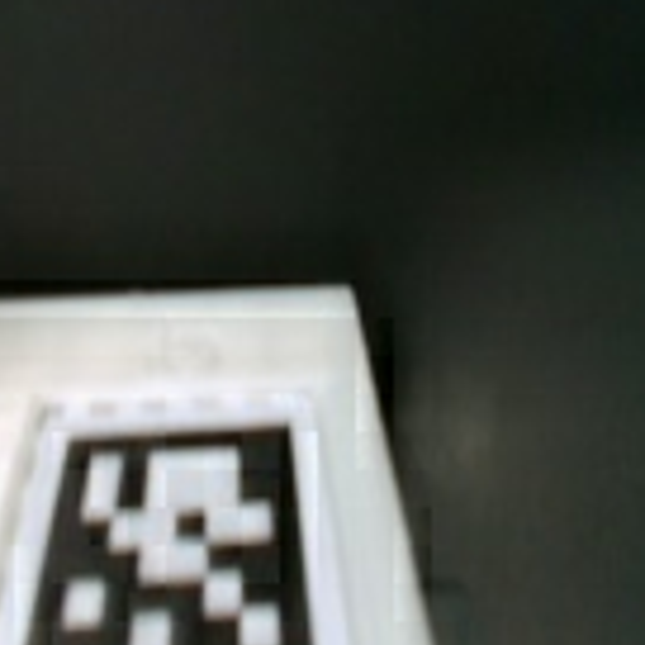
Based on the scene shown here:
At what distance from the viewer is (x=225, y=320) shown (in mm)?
81

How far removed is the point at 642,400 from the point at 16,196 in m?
0.07

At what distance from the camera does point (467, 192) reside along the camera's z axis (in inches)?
3.43

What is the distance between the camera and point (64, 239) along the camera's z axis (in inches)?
3.25

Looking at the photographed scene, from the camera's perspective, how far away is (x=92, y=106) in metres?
0.08

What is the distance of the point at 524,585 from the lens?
3.95 inches

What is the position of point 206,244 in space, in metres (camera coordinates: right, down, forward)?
(-0.013, -0.005, 0.085)

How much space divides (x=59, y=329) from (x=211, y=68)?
23mm

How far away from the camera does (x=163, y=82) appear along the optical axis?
80 millimetres

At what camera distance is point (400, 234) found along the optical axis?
0.09 meters

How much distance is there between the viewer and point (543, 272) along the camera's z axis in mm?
91

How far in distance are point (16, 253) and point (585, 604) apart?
0.246 feet

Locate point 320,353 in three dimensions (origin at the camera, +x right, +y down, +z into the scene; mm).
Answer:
(0, 2, 78)

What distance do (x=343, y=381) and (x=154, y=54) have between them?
2.9 centimetres

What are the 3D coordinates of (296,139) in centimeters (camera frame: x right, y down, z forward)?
(-0.3, -1.1, 8.3)

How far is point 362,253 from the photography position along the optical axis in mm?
87

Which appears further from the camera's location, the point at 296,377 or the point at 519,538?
the point at 519,538
